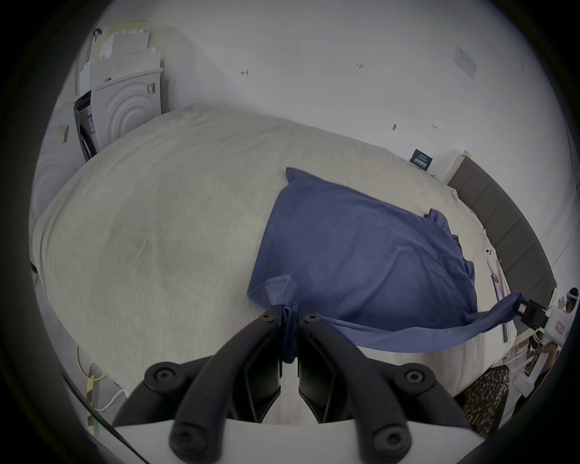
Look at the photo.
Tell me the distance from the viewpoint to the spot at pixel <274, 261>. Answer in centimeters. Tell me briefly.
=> The depth of the spot at pixel <274, 261> is 25.6 centimeters.
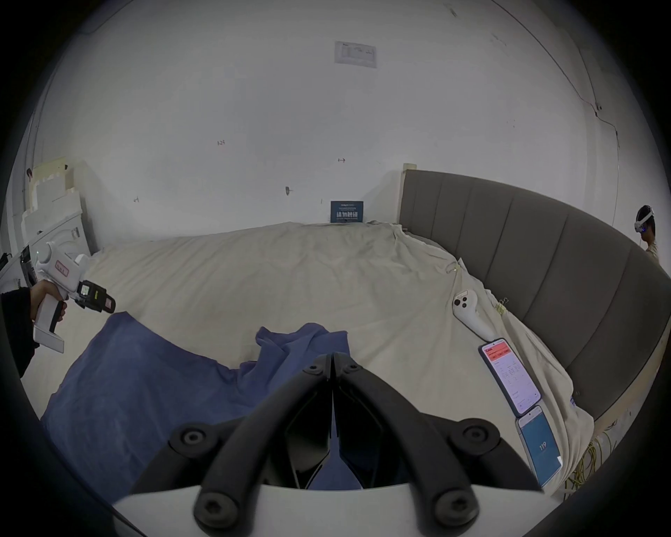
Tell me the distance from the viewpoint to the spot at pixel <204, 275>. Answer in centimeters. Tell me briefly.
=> The depth of the spot at pixel <204, 275> is 51.0 centimeters.
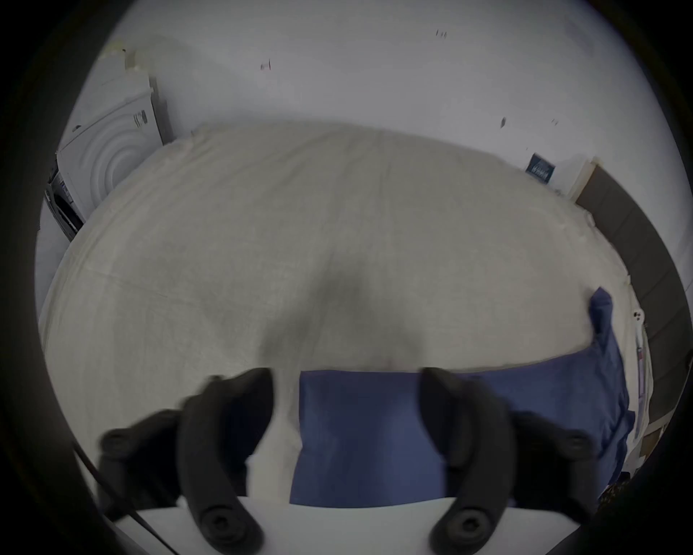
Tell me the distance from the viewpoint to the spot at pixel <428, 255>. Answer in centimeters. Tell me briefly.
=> The depth of the spot at pixel <428, 255> is 22.2 centimeters.
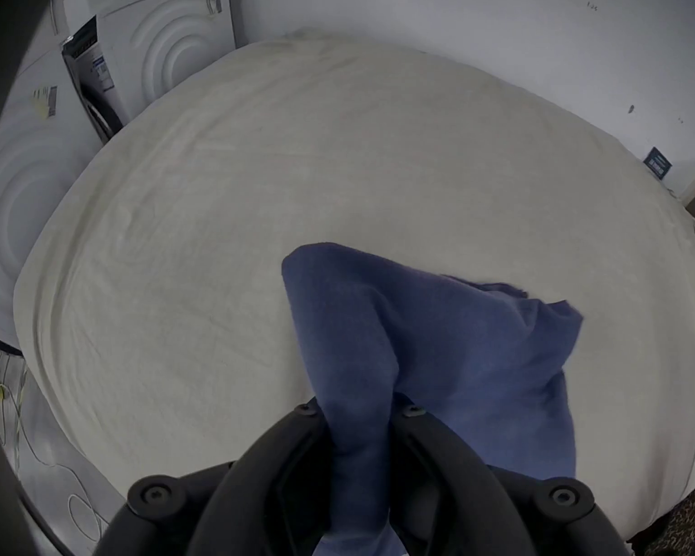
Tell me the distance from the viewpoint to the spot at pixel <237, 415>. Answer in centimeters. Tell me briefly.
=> The depth of the spot at pixel <237, 415> is 16.0 centimeters.
